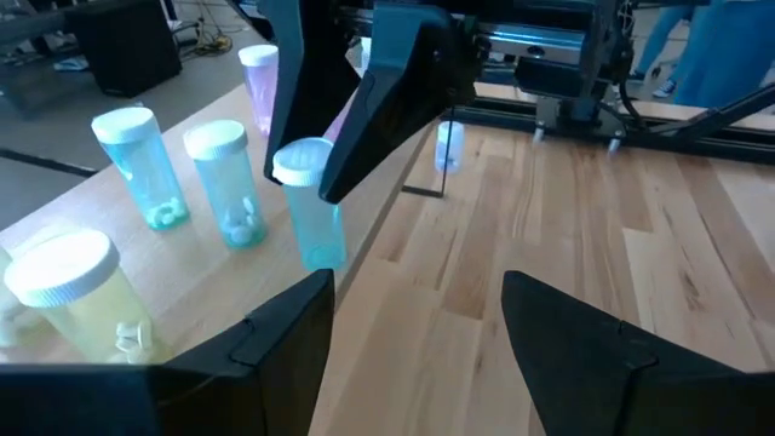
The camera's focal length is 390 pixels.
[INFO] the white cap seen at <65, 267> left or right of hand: left
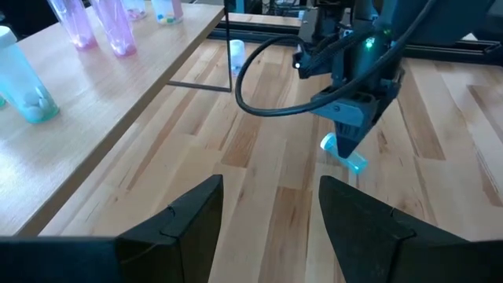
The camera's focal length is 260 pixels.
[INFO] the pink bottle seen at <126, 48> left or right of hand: left
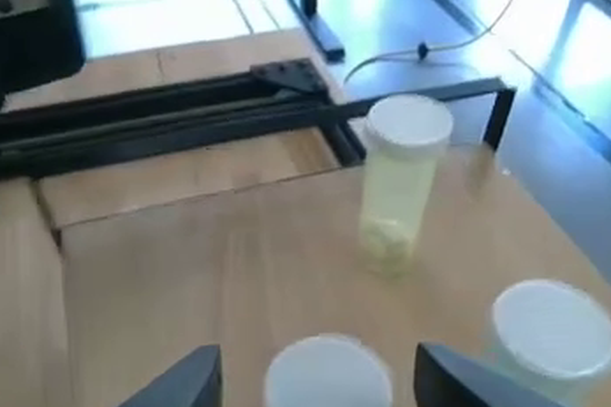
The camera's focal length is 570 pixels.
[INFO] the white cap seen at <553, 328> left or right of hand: right
